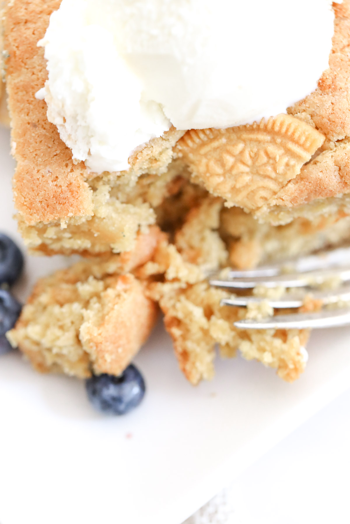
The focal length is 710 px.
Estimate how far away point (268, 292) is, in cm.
20.2
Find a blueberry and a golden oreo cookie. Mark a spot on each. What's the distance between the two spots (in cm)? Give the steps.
Blueberry: at (116, 391), depth ≈ 19.7 cm
Golden oreo cookie: at (250, 158), depth ≈ 17.8 cm
Difference in the image plane ≈ 7.1 cm
Depth difference = 19.7 - 17.8 = 1.9 cm
Total distance = √(difference in the image plane² + depth difference²) = √(7.1² + 1.9²) = 7.3 cm
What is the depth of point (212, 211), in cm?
21.0
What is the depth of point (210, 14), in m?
0.16
